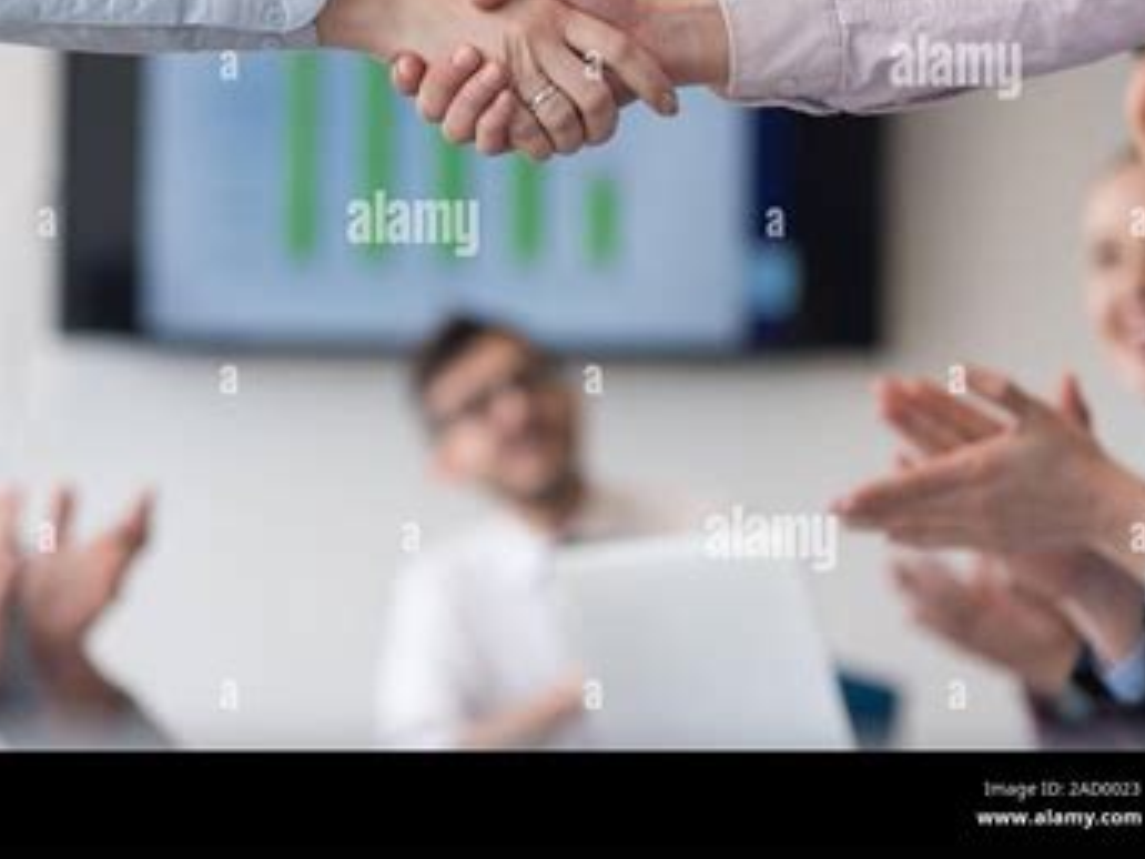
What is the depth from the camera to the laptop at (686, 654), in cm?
264.3
